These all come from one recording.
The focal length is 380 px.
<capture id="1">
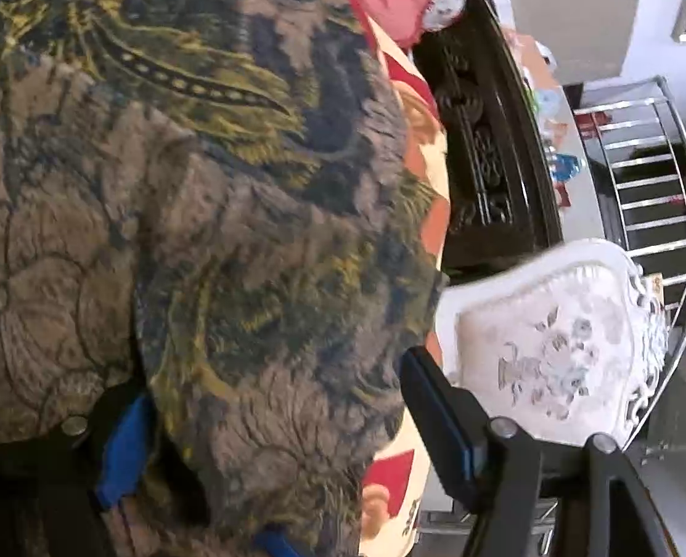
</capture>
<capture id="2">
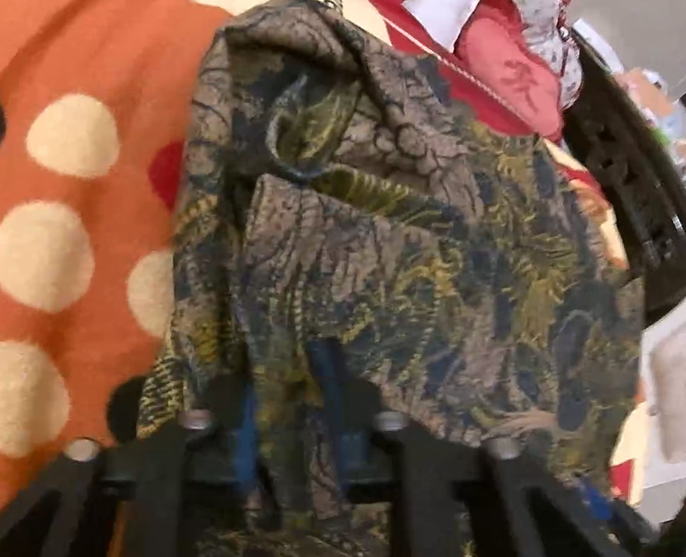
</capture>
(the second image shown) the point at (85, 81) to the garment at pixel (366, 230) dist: 4.5 inches
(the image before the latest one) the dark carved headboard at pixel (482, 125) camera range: 38.9 inches
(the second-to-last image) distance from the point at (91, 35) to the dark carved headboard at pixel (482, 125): 43.9 inches
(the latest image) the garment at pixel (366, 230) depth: 5.3 inches
